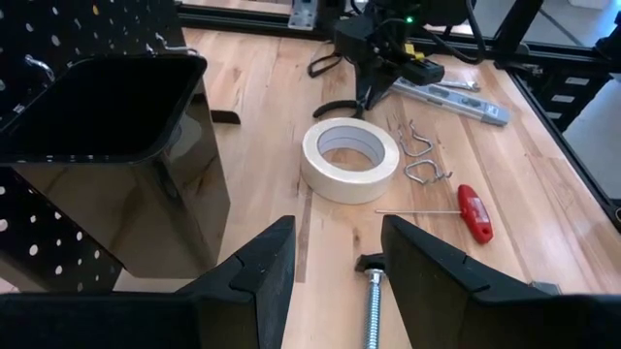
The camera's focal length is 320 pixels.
(1) Tell me if the white tape roll would slide into a 6.7 inches opening without touching the sides. Yes or no?
Solution: yes
(2) ok so the white tape roll and the silver threaded screw, which one is further away from the camera in this shot
Solution: white tape roll
